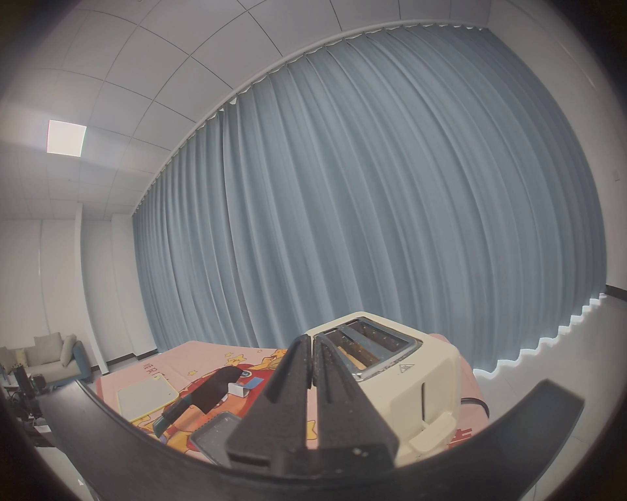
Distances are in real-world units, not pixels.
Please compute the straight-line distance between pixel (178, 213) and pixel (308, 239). 1.646 m
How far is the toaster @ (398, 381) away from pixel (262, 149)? 1.385 m
